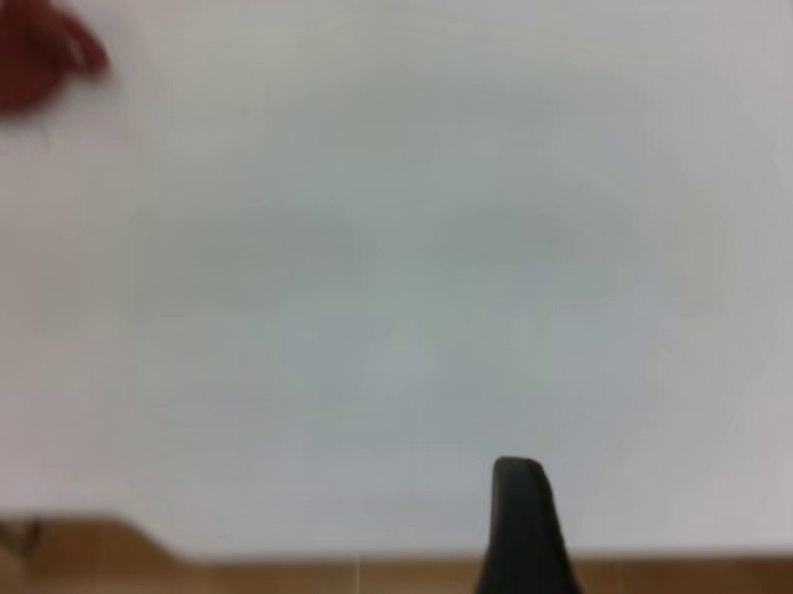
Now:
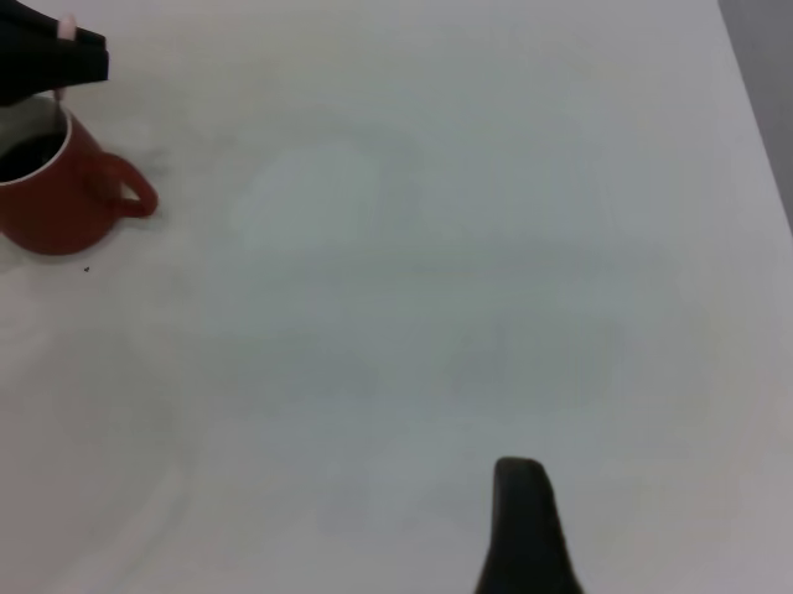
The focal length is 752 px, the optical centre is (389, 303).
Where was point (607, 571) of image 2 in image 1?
[605, 471]
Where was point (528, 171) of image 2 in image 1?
[541, 44]
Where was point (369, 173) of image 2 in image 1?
[367, 44]
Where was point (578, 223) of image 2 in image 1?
[593, 105]
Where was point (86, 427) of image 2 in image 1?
[69, 320]
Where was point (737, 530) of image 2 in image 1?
[739, 433]
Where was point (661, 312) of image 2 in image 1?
[676, 205]
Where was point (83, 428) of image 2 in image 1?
[66, 321]
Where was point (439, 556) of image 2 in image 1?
[435, 455]
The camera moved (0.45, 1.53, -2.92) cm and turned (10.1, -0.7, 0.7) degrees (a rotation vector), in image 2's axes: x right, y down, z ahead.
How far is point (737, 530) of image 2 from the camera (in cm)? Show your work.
Same point in image 1: (739, 433)
Lens distortion: small
With the camera's turn undone = (739, 433) rotated by (-10.1, 0.7, -0.7) degrees = (770, 572)
Shift in y = 572 - 530 = 42 px
Pixels from centre = 572 - 303 = 269 px
Depth = (focal length · move down - pixels from centre · move ahead) / shift = (752 · 1.53 - 269 · (-2.92)) / 42 = (1150.56 - (-785.48)) / 42 = 1936.04 / 42 = 46.1 cm
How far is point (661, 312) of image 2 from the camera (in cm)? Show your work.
Same point in image 1: (676, 205)
Lens distortion: small
With the camera's turn undone = (676, 205) rotated by (-10.1, 0.7, -0.7) degrees = (684, 334)
Shift in x = 684 - 661 = 23 px
Pixels from centre = 684 - 389 = 295 px
Depth = (focal length · move right - pixels from centre · move ahead) / shift = (752 · 0.45 - 295 · (-2.92)) / 23 = (338.4 - (-861.4)) / 23 = 1199.8 / 23 = 52.2 cm
